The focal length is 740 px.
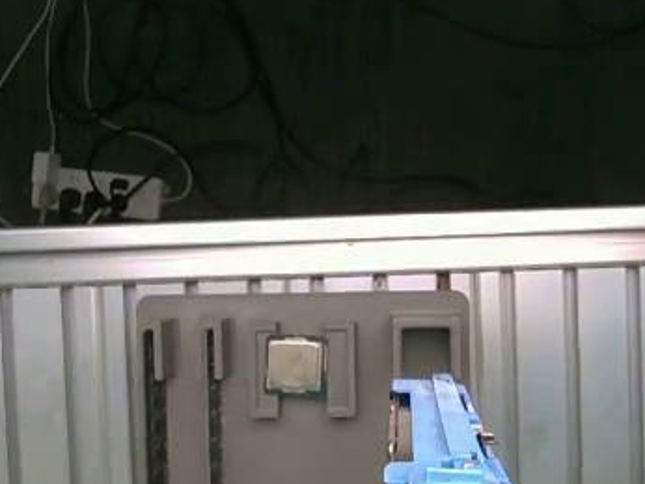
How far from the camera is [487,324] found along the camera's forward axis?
45.6cm

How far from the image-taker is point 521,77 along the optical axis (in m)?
1.263

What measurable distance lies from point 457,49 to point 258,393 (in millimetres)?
965

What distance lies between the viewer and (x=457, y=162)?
1.273 metres

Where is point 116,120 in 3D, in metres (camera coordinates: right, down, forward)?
(-0.358, -0.213, 1.348)

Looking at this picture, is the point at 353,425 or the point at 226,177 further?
the point at 226,177

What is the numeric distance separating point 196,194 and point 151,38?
287mm

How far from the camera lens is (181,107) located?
1.333 metres

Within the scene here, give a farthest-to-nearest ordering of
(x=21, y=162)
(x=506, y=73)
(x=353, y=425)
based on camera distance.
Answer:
(x=21, y=162)
(x=506, y=73)
(x=353, y=425)

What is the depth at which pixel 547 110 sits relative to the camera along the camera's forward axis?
4.128 feet

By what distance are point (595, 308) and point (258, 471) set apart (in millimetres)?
236

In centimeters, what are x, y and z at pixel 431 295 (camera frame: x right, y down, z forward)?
(6.8, 3.3, 45.4)

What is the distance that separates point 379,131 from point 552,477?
0.908 metres

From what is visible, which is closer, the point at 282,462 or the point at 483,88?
the point at 282,462

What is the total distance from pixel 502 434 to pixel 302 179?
2.924 ft

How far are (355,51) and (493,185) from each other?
1.098ft

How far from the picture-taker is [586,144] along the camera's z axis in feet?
4.104

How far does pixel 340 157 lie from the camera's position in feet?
4.251

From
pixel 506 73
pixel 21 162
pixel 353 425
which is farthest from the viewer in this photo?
pixel 21 162

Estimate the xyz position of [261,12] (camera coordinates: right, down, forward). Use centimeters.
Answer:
(-10.2, -40.0, 131.6)

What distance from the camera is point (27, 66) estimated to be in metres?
1.373

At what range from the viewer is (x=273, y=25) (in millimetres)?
1313
